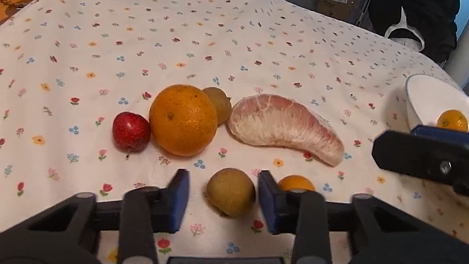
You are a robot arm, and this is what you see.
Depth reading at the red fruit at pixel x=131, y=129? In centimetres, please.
In this image, the depth of the red fruit at pixel x=131, y=129 is roughly 16.6 centimetres.
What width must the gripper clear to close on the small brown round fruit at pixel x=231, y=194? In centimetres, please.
The width across the small brown round fruit at pixel x=231, y=194 works out to 2.8 centimetres.
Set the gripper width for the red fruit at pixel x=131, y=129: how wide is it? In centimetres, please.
Side to side, the width of the red fruit at pixel x=131, y=129 is about 2.3 centimetres.
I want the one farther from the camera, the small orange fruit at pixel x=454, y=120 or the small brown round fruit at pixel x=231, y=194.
Of the small orange fruit at pixel x=454, y=120 and the small brown round fruit at pixel x=231, y=194, the camera is farther from the small orange fruit.
